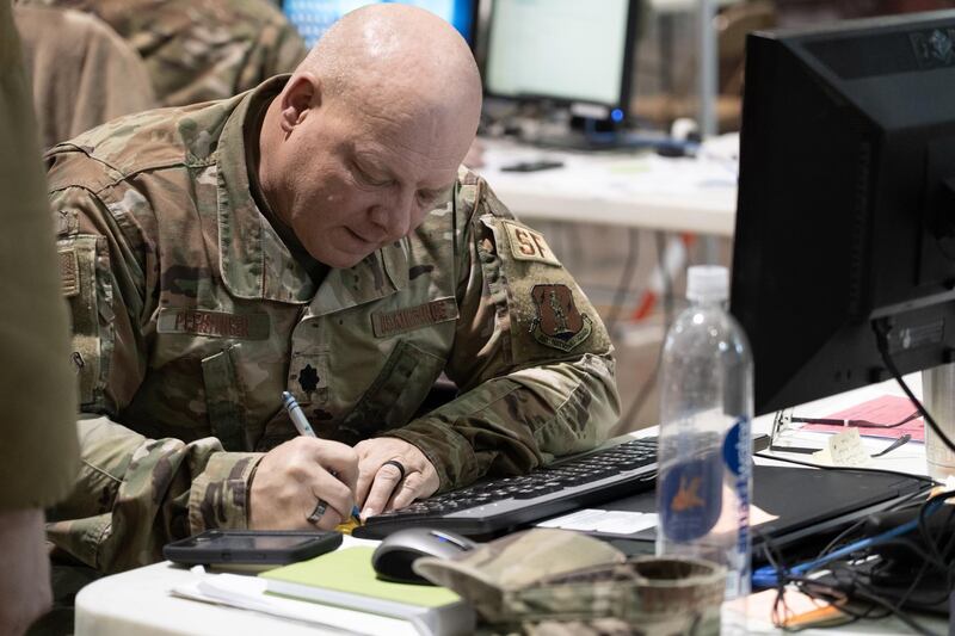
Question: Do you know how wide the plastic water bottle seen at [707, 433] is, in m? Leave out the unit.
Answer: 0.07

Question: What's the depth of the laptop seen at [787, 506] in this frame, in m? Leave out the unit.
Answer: 2.06

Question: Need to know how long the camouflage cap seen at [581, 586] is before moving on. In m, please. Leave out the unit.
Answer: 0.23

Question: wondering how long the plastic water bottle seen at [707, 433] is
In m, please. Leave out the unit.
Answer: 0.27

